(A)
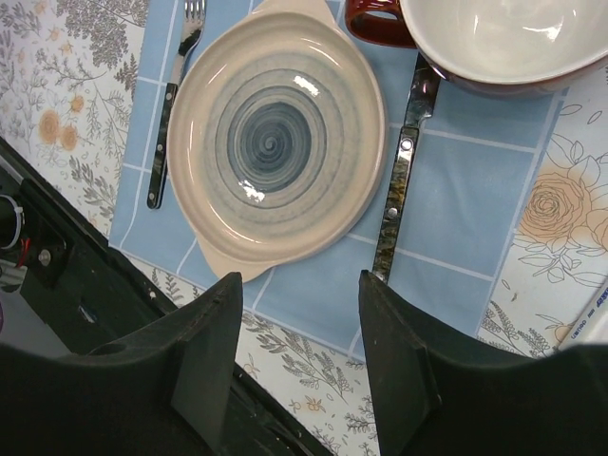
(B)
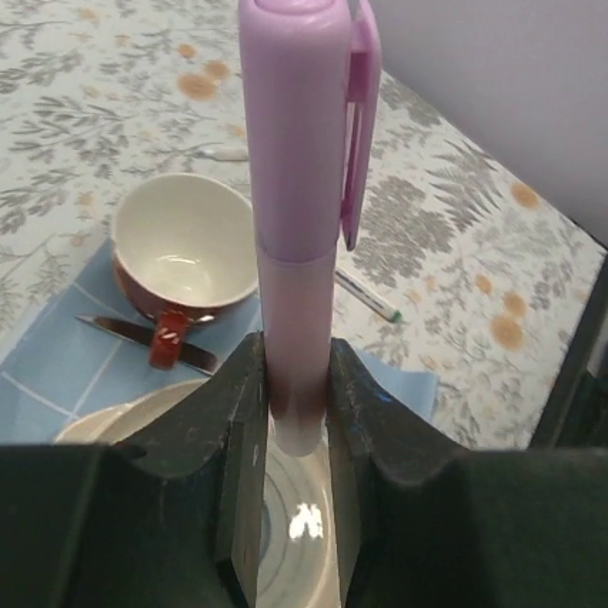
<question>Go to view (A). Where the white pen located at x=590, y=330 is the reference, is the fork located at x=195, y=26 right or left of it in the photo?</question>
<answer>left</answer>
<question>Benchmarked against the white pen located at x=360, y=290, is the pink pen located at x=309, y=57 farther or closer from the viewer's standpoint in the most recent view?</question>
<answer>closer</answer>
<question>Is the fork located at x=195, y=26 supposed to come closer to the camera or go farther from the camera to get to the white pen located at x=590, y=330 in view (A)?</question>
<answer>closer</answer>
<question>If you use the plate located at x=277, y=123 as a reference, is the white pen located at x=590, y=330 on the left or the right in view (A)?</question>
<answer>right</answer>
